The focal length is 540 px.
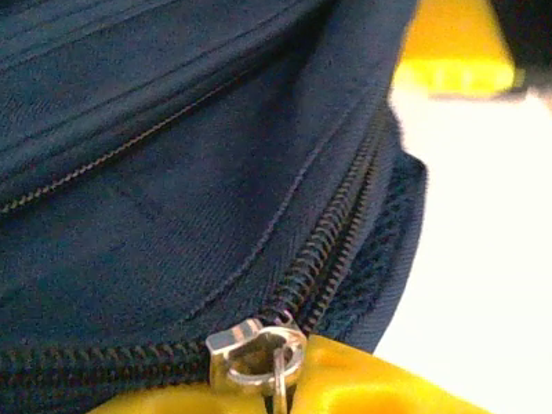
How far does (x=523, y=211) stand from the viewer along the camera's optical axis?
16.95 inches

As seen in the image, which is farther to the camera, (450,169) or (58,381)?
(450,169)

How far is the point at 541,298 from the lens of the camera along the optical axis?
412 millimetres

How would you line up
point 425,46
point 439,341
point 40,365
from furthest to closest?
point 439,341 > point 425,46 > point 40,365

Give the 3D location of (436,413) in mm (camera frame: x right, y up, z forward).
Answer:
(20, -25, 68)

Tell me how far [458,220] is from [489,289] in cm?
5.2

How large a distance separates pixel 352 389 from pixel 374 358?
0.010m

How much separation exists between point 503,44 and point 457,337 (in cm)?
21.3

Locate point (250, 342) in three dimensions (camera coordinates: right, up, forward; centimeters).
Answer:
(-0.4, -1.9, 7.7)

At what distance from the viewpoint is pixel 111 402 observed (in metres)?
0.072

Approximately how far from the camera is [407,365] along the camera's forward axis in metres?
0.329

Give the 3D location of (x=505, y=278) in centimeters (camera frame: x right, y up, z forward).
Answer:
(16.6, -5.1, 39.6)

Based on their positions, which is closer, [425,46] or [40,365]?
[40,365]

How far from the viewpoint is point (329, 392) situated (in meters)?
0.073

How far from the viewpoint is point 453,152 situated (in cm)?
40.3

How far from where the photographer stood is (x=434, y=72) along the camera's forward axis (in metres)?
0.211

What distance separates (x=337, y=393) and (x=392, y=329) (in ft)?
0.876

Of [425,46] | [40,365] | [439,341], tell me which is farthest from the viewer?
[439,341]

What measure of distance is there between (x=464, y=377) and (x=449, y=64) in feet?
0.726

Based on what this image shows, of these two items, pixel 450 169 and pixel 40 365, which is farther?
pixel 450 169

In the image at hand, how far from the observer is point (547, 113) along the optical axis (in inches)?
19.32

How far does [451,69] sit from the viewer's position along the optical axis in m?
0.209

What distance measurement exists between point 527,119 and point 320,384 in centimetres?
46.0
